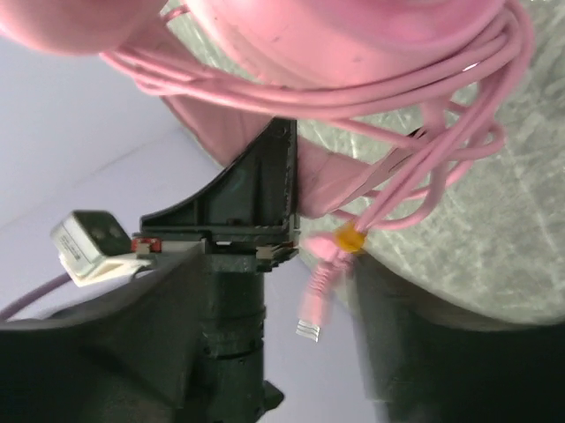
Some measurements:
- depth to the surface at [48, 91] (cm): 56.1
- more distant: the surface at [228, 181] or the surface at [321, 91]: surface at [228, 181]
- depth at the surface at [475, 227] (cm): 34.6
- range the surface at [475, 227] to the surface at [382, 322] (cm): 29.8
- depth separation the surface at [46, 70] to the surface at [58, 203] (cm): 22.2
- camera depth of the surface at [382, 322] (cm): 9.5
